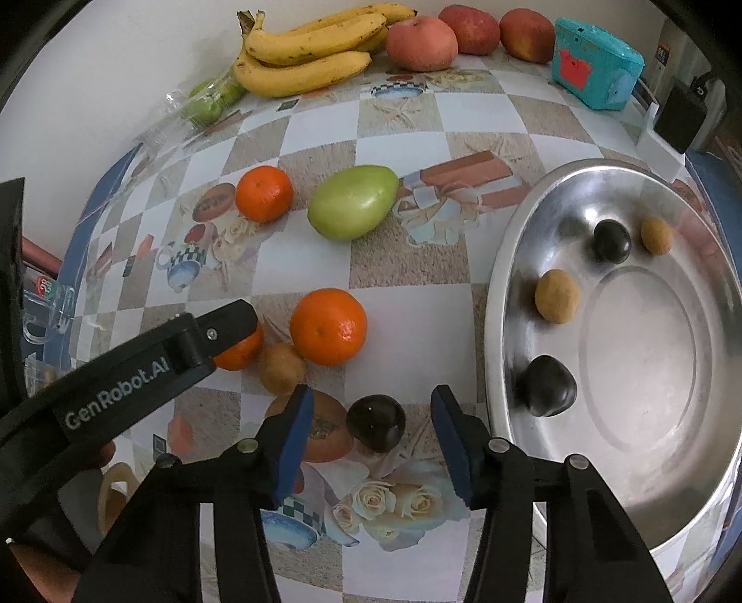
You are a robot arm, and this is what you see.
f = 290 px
(1) Jaw opening for the dark plum-like fruit at 374,420?
Options: 2.6 cm | 4.4 cm
Solution: 2.6 cm
(2) camera to the dark plum-like fruit at 374,420 distance pls
Options: 24.2 cm | 11.8 cm
Solution: 11.8 cm
